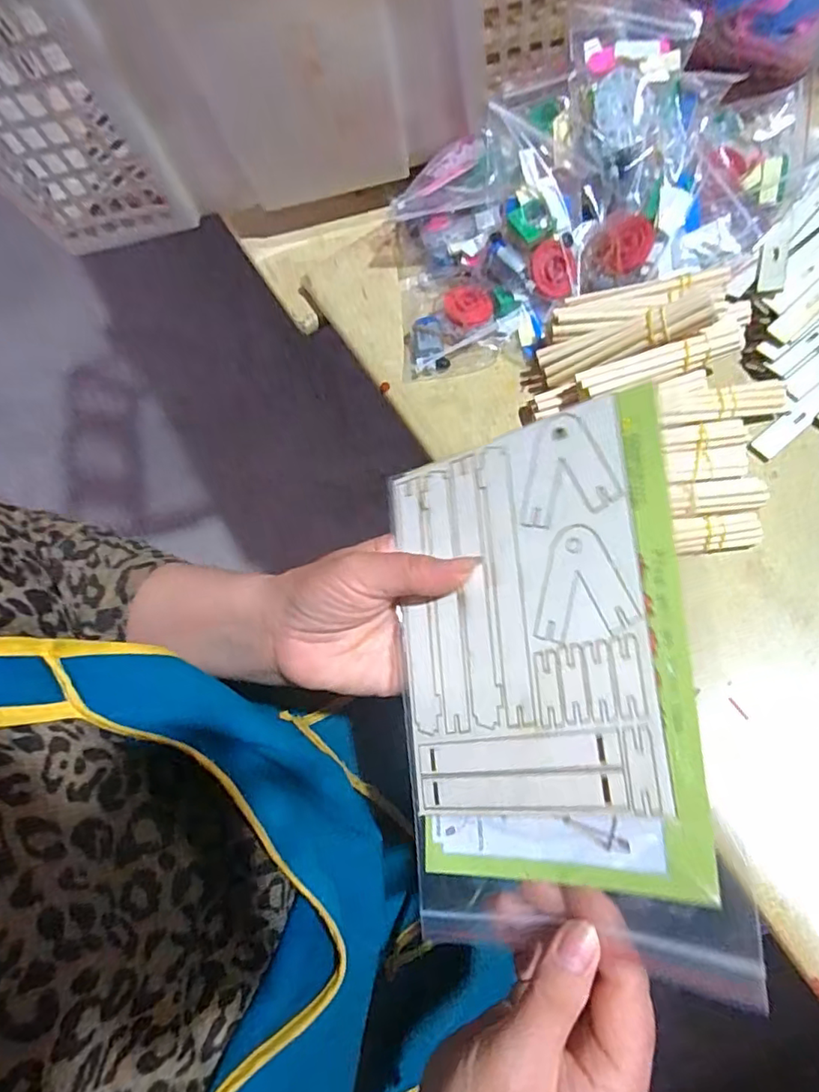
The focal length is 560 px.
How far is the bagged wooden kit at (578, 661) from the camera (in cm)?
25.9
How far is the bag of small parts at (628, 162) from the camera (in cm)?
36.8
